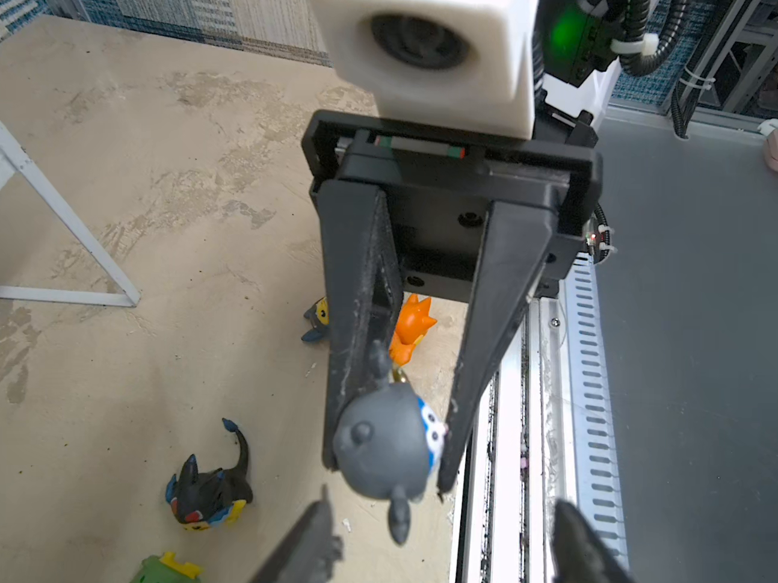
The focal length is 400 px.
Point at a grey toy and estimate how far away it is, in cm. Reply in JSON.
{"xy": [390, 430], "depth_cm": 10.1}
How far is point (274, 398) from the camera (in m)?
0.356
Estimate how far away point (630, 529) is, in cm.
33.2
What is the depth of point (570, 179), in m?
0.133
